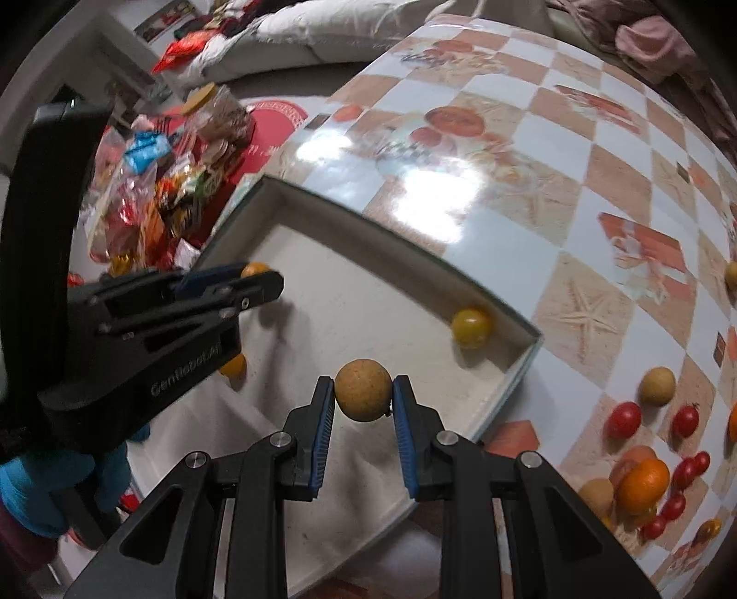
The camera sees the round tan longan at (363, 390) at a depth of 0.106 meters.
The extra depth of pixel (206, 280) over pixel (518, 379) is 0.041 meters.
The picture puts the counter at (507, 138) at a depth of 0.169 meters.
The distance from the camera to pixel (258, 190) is 0.186 meters.
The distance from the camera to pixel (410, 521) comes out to 0.134 meters.
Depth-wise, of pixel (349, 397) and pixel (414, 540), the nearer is pixel (349, 397).
